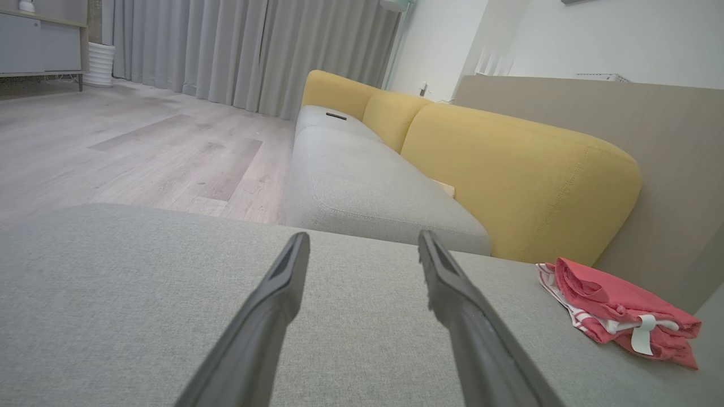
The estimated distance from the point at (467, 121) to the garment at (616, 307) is ninety-six centimetres.
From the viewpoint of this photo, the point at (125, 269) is twenty-seven centimetres away.
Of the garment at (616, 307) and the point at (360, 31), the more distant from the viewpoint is the point at (360, 31).
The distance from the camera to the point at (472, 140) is one hundred eight centimetres.
